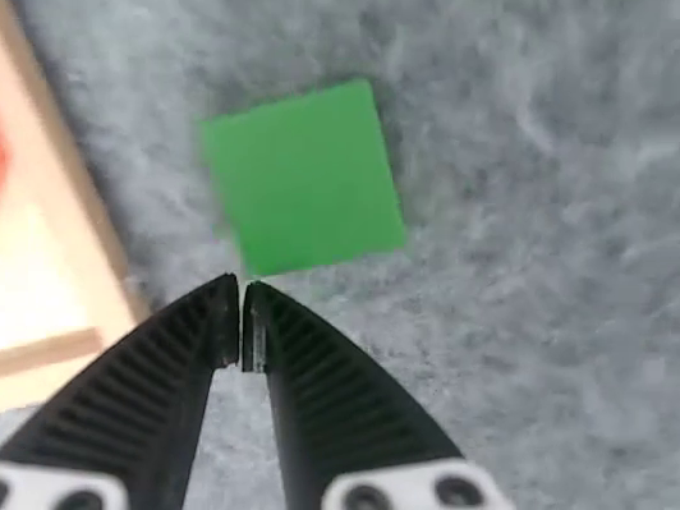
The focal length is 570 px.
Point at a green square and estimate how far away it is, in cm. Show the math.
Position in the image: (304, 178)
Endpoints: (221, 203), (387, 161)
Apparent size = √((387 − 221)² + (203 − 161)²) = 171 px
Physical size ≈ 3.5 cm
Distance from the camera = focal length × physical size / apparent size = 570 × 3.5 / 171 = 11.7 cm
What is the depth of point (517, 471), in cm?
15.1
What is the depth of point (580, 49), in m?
0.11
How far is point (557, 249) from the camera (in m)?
0.13
